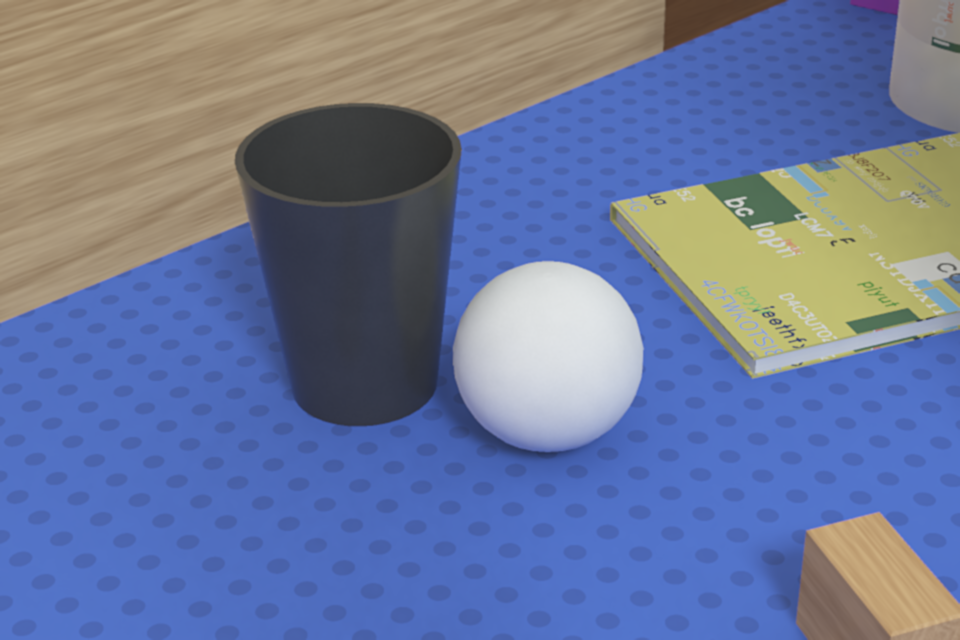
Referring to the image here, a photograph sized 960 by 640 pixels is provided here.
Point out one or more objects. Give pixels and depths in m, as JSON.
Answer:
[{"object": "cup", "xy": [355, 255], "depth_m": 0.564}]

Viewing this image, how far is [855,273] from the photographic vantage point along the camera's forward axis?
67.9 centimetres

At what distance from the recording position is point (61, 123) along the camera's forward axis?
97.7 centimetres

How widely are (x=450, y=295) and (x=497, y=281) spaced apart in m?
0.111

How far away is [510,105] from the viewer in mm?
1225

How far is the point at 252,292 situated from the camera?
69.4 cm

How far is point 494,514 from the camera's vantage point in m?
0.570

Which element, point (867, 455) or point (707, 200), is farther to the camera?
point (707, 200)

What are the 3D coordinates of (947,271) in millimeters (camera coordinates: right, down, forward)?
(189, -20, 679)

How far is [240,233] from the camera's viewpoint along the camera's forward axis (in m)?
0.736

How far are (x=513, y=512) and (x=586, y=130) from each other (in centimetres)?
29.3

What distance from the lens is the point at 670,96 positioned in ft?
2.771

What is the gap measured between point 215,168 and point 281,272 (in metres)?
0.503

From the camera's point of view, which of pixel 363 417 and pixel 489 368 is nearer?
pixel 489 368

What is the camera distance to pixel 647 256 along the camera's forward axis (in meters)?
0.710

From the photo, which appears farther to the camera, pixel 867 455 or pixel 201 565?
pixel 867 455

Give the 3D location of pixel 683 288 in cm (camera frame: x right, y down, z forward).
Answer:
(8.3, -1.3, 68.3)

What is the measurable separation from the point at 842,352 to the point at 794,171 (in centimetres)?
13.4
